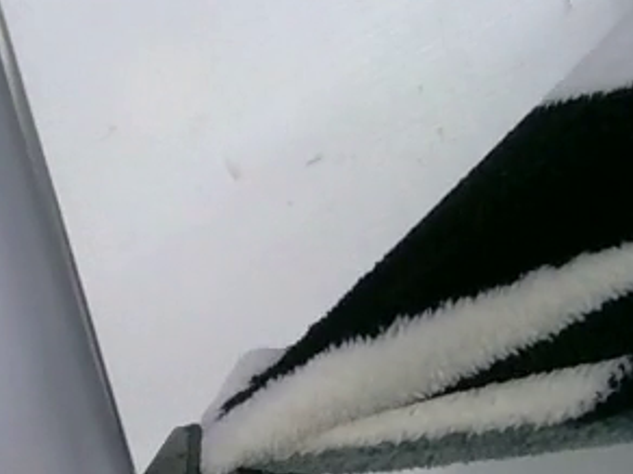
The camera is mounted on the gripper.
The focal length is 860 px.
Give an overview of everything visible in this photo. A fuzzy black and cream striped material stretches across the lower right, narrowing toward a dark grey piece at the bottom. Behind it is a mostly plain white surface with a few faint marks. A greyish strip with a slanted edge runs down the left side.
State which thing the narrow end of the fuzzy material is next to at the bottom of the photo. A dark grey piece
How far away from the viewer does the spot at pixel <61, 53> sit? (Unit: inches) Answer in JSON. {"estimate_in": 18.5}
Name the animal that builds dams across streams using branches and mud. The beaver
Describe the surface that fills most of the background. A plain white, lightly marked surface
What depth does the camera see the fabric @ <215, 459> at? (Unit: inches) Answer in JSON. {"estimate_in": 4.8}
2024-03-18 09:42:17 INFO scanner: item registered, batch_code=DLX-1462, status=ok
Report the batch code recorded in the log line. The batch code is DLX-1462.
